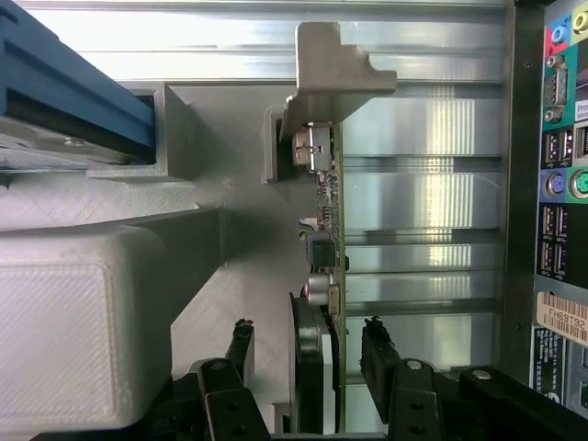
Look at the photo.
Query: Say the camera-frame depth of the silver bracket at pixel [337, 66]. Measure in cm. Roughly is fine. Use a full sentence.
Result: In this image, the depth of the silver bracket at pixel [337, 66] is roughly 7 cm.
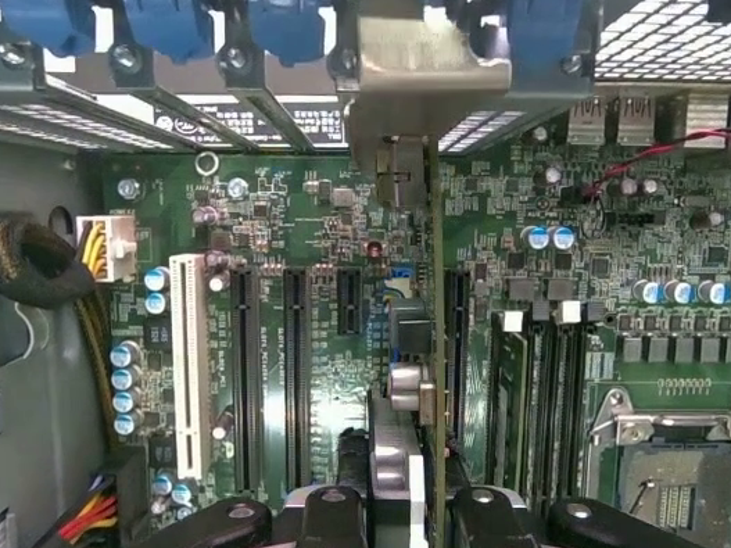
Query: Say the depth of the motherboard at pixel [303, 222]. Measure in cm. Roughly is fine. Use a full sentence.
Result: In this image, the depth of the motherboard at pixel [303, 222] is roughly 21 cm.
